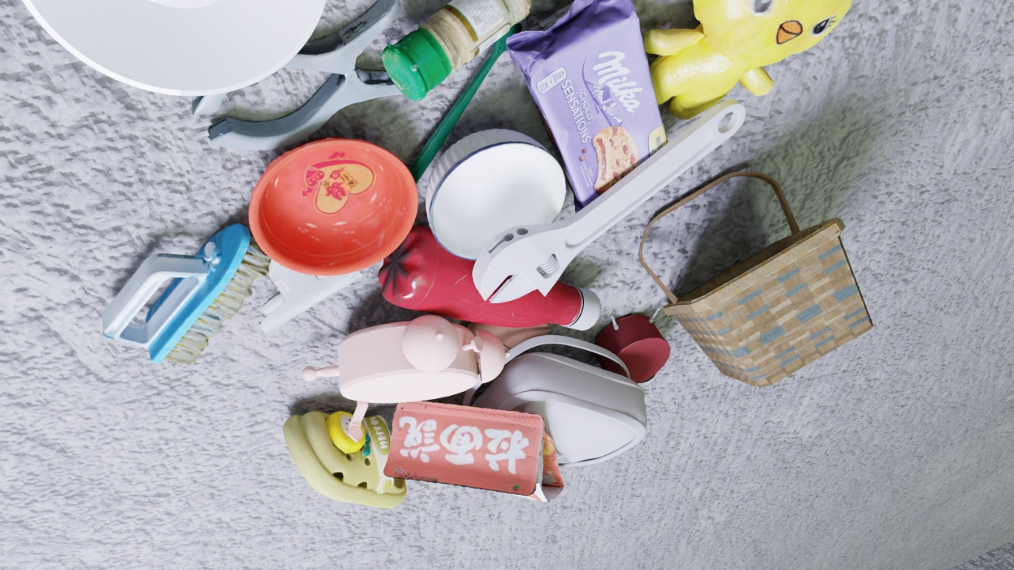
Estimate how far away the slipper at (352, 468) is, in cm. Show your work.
Edges: (284, 436), (389, 437)
Physical size across the line of sight ≈ 11.5 cm
Size in pixels = √((389 - 284)² + (437 - 436)²) = 105 px
Focal length ≈ 730 px
Distance from the camera = focal length × physical size / size in pixels = 730 × 11.5 / 105 = 80.0 cm
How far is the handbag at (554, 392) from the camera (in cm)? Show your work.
Edges: (510, 350), (642, 440)
Physical size across the line of sight ≈ 18.9 cm
Size in pixels = √((642 - 510)² + (440 - 350)²) = 160 px
Distance from the camera = focal length × physical size / size in pixels = 730 × 18.9 / 160 = 86.2 cm
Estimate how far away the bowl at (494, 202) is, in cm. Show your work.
Edges: (427, 223), (557, 160)
Physical size across the line of sight ≈ 12.1 cm
Size in pixels = √((557 - 427)² + (223 - 160)²) = 144 px
Distance from the camera = focal length × physical size / size in pixels = 730 × 12.1 / 144 = 61.3 cm
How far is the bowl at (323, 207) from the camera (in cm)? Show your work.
Edges: (248, 207), (418, 207)
Physical size across the line of sight ≈ 13.5 cm
Size in pixels = 418 - 248 = 170 px
Distance from the camera = focal length × physical size / size in pixels = 730 × 13.5 / 170 = 58.0 cm
